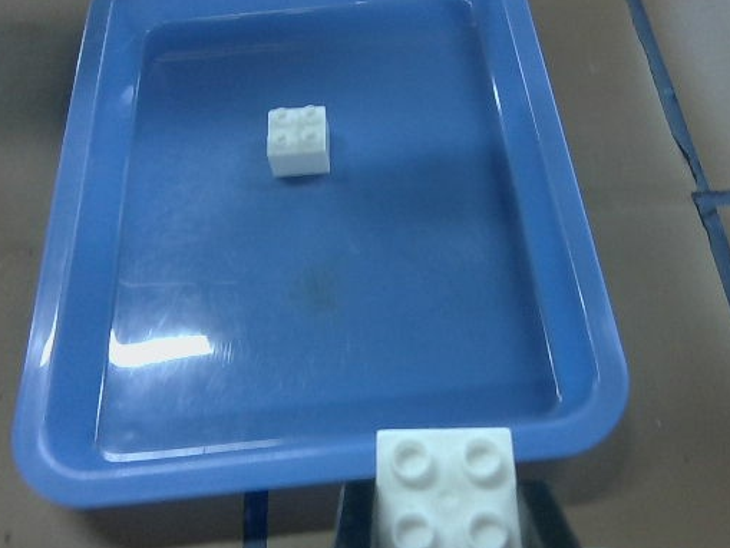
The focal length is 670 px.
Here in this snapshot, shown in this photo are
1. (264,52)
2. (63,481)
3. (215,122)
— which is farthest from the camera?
(264,52)

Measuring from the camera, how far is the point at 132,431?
0.315 m

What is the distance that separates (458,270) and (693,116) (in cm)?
17.4

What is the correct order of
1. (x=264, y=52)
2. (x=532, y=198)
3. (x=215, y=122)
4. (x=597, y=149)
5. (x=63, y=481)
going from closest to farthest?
(x=63, y=481) → (x=532, y=198) → (x=597, y=149) → (x=215, y=122) → (x=264, y=52)

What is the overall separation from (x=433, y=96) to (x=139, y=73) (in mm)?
187

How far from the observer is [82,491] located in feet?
0.895

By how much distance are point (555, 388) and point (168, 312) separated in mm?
196

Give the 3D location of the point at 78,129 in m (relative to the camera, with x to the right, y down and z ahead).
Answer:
(-0.156, -0.078, 0.372)

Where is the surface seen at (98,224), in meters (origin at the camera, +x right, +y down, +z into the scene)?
(-0.142, -0.026, 0.362)

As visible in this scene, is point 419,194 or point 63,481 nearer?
point 63,481

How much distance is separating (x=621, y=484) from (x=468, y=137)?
0.206 m

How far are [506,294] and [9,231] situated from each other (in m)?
0.275

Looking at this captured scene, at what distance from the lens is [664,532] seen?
0.897 feet

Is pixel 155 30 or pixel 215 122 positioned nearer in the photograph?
pixel 215 122

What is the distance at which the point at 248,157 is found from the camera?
391 millimetres

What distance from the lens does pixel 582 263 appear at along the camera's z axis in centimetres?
30.4

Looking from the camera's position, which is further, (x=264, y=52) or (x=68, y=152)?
(x=264, y=52)

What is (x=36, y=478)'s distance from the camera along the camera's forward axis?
10.90 inches

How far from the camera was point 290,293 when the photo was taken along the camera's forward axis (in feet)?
1.130

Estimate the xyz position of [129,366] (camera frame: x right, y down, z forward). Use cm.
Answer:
(-11.5, 4.5, 33.1)

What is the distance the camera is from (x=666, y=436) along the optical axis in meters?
0.293

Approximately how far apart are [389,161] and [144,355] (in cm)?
16.8

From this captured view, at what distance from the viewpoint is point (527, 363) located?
0.315 meters
